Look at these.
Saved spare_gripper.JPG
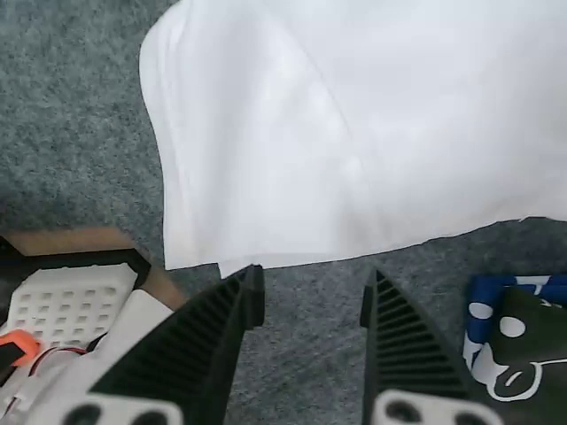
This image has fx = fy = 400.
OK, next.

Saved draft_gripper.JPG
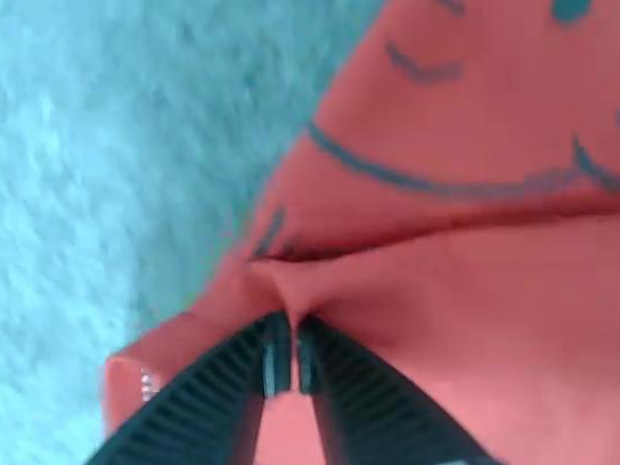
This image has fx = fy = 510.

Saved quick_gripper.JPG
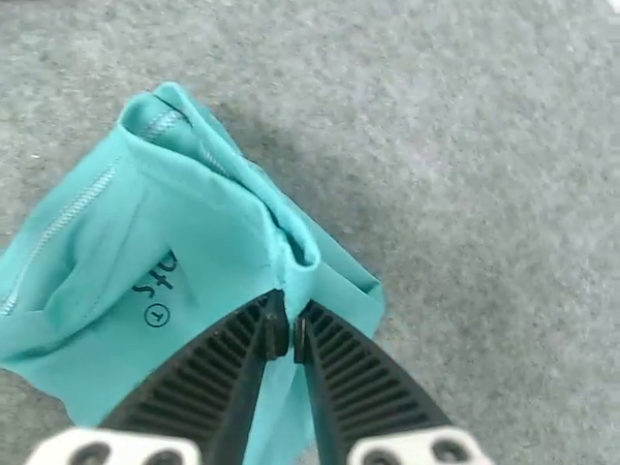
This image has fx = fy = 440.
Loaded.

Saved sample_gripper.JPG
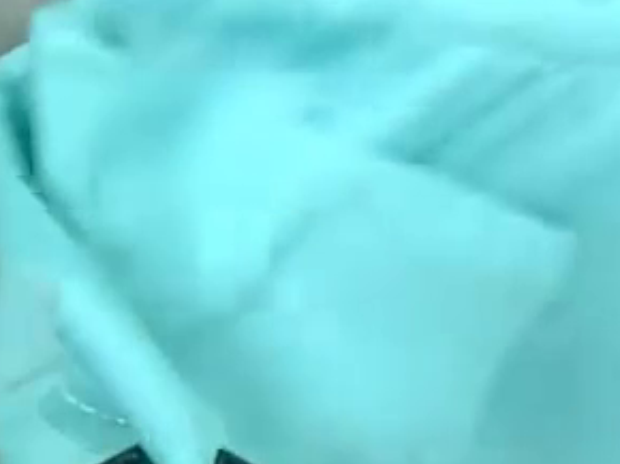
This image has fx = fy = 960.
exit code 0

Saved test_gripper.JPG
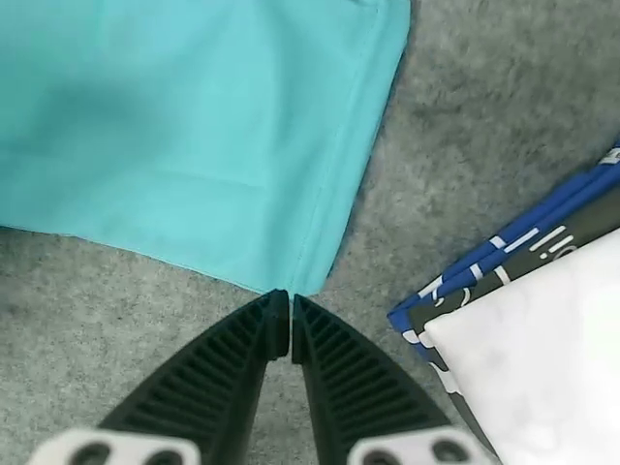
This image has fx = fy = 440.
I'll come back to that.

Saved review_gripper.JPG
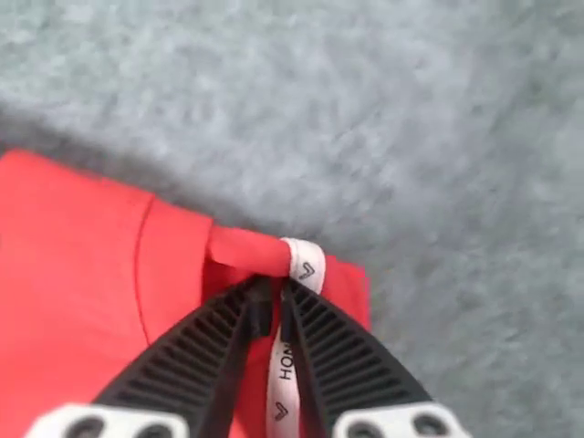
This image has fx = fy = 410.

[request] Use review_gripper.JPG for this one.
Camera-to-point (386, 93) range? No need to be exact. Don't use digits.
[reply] Eleven centimetres.
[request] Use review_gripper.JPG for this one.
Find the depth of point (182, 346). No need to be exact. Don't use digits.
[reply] Ten centimetres.
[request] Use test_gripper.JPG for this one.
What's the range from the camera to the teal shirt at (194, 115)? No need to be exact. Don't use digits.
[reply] Twenty-two centimetres.
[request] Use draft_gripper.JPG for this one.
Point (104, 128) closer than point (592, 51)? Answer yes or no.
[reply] No.
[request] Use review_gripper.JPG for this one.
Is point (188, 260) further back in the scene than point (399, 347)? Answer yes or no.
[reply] No.
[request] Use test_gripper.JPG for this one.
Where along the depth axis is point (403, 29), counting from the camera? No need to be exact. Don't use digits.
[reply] Twenty-one centimetres.
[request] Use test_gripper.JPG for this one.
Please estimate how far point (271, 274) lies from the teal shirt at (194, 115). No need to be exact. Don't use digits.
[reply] Nine centimetres.
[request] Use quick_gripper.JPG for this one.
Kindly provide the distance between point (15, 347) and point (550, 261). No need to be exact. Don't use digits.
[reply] Twenty-seven centimetres.
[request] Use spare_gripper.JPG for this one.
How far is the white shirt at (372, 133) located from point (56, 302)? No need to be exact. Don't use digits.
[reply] Seventeen centimetres.
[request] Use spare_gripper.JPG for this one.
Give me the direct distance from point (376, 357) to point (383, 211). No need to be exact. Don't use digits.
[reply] Eleven centimetres.
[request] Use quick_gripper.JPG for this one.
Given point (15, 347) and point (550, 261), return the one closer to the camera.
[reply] Point (15, 347).
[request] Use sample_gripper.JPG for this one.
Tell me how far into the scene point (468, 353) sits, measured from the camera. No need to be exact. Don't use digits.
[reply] Sixteen centimetres.
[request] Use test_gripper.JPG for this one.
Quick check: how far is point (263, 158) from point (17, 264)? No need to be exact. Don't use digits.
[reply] Fifteen centimetres.
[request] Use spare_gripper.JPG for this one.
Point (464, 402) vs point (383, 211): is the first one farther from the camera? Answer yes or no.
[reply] No.
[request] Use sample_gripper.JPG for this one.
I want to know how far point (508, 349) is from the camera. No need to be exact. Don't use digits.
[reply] Sixteen centimetres.
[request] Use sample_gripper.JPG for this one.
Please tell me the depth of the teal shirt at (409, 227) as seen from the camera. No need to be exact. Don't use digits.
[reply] Fifteen centimetres.
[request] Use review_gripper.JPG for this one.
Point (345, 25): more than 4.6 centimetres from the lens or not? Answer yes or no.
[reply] Yes.
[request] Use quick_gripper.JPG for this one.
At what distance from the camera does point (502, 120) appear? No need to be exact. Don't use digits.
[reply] Twenty-six centimetres.
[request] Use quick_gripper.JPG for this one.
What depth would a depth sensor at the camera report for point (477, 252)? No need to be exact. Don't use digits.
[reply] Twenty-five centimetres.
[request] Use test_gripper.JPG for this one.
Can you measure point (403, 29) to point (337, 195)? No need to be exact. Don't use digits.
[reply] Nine centimetres.
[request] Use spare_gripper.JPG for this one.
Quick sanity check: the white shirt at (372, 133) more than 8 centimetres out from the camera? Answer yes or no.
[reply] Yes.
